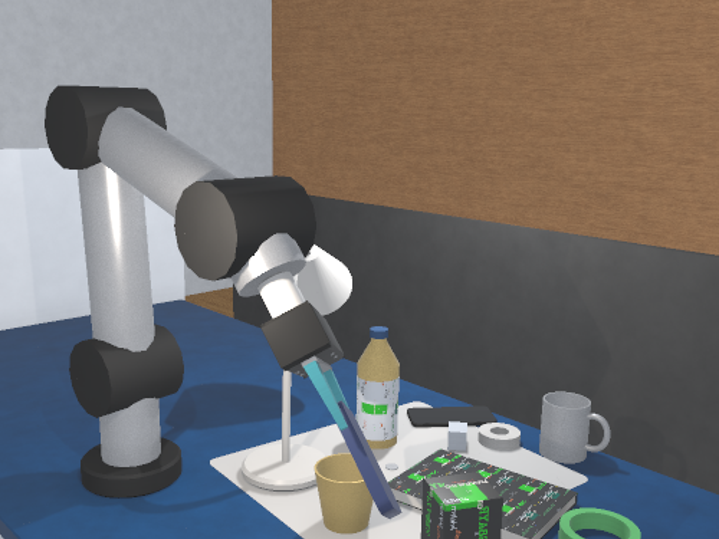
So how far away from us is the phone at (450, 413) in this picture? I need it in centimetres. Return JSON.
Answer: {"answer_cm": 139}
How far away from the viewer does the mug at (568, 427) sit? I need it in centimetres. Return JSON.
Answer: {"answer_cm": 120}
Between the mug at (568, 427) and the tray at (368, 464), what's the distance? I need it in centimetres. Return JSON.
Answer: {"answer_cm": 53}
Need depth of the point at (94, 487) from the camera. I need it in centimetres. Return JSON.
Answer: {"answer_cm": 109}
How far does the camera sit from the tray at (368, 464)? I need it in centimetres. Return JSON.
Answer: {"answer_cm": 78}
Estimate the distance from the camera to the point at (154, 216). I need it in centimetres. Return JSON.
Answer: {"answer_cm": 211}
